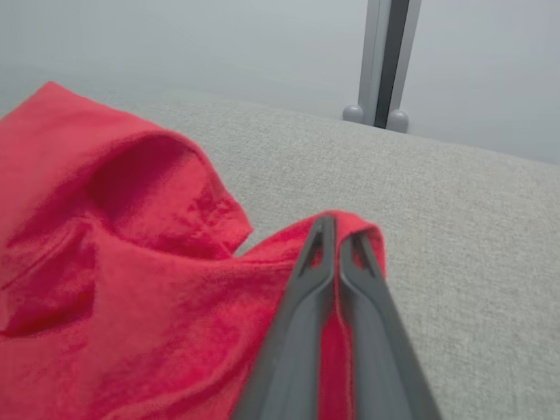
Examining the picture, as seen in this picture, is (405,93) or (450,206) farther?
(405,93)

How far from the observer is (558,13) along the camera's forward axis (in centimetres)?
41.9

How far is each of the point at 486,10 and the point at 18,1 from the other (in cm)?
95.7

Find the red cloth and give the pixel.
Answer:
[77,273]

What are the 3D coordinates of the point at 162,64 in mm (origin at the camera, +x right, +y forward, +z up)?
(-243, 775, 305)

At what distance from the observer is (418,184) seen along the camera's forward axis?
23.8 cm

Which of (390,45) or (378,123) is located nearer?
(390,45)

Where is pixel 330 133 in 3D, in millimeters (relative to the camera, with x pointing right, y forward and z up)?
(47, 311, 71)

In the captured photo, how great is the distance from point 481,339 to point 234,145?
0.22 meters

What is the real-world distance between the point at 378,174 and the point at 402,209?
46 millimetres

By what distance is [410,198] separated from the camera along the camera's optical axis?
0.22 meters

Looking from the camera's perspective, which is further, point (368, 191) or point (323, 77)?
point (323, 77)

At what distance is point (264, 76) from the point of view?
2.258ft

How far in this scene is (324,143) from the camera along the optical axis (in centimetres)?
29.2

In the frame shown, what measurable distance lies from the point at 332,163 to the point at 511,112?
460 mm

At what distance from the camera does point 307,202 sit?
221 millimetres

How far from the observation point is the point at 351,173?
0.820ft

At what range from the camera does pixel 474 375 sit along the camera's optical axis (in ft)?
0.41
